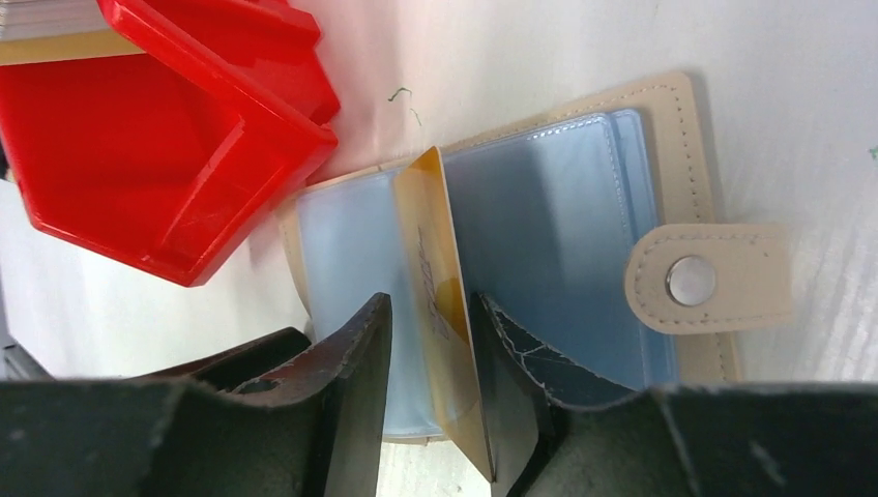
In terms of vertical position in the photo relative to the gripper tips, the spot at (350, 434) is further down.
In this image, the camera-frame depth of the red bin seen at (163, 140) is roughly 0.22 meters.
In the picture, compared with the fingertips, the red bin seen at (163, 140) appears higher.
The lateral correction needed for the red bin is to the left.
